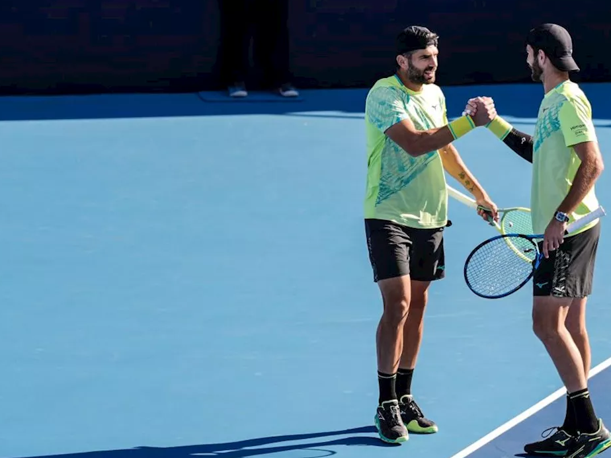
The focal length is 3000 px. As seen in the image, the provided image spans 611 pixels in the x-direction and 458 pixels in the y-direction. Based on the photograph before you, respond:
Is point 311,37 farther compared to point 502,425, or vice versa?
point 311,37

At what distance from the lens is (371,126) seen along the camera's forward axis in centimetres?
1447

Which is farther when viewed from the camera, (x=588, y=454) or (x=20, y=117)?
(x=20, y=117)

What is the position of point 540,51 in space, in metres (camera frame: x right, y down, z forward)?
(1.08, -0.81, 13.74)

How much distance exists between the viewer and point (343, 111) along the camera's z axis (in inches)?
1291

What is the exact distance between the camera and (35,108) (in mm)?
32451

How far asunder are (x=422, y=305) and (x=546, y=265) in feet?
4.45

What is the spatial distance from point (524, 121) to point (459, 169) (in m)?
16.7

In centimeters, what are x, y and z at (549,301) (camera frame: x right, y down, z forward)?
(111, 33, 1361)

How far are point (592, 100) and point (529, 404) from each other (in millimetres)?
18887

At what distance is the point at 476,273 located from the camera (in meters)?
14.2

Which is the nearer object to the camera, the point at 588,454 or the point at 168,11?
the point at 588,454

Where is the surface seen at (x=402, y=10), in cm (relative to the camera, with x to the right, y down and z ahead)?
(115, -259, 3551)

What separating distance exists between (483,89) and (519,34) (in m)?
0.94

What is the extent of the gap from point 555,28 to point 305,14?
21.4 meters

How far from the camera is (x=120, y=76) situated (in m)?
34.7

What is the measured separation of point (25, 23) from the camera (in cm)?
3382

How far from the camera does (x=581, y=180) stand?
43.4 feet

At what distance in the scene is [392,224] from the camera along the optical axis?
14.4 meters

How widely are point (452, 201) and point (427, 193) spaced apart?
381 inches

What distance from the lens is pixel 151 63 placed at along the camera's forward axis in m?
34.8
